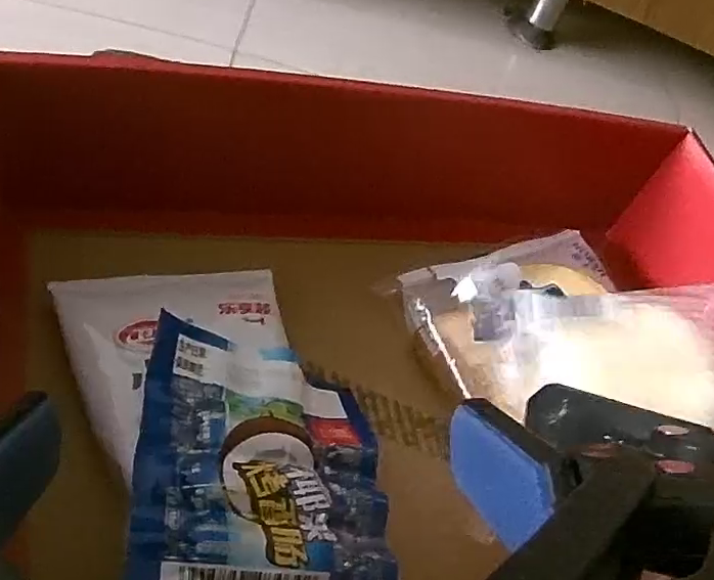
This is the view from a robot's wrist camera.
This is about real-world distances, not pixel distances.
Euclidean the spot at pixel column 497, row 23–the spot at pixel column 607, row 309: 0.82 meters
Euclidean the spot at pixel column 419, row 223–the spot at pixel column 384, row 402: 0.08 meters
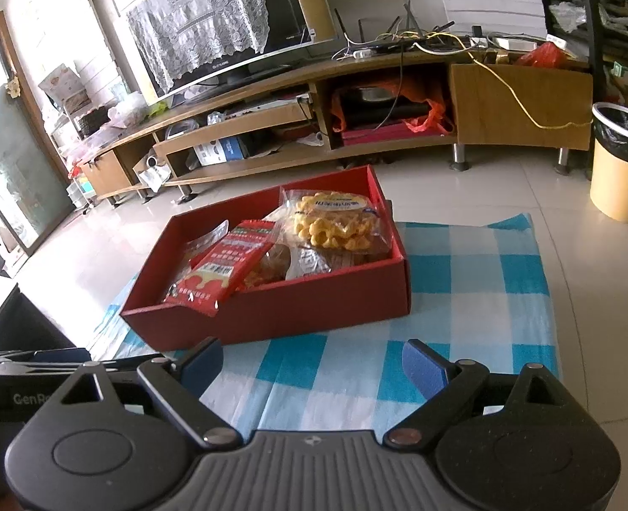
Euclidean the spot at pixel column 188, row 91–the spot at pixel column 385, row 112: 1.00 meters
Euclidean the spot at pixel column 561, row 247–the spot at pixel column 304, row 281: 0.69 meters
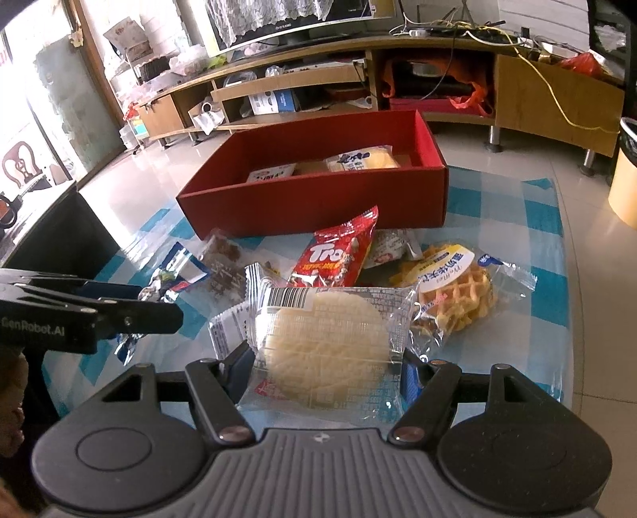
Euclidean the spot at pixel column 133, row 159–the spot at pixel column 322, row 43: 1.76 meters
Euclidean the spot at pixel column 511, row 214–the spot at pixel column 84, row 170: 3.11 meters
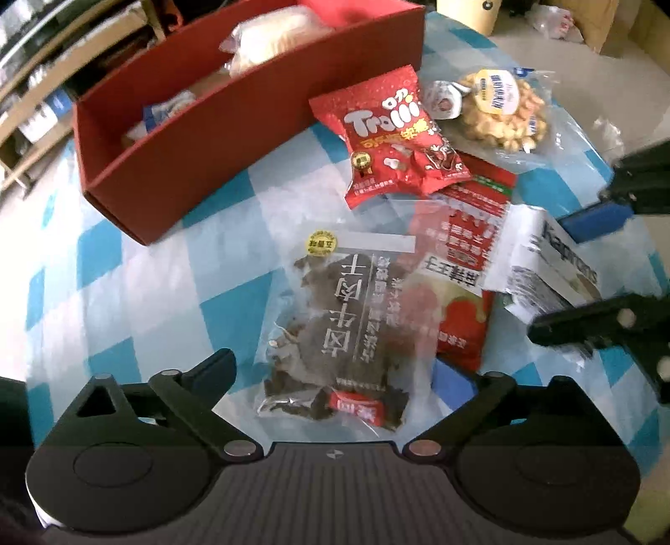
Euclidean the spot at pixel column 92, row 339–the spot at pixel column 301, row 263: 0.16 meters
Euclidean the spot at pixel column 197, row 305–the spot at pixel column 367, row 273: 0.10 meters
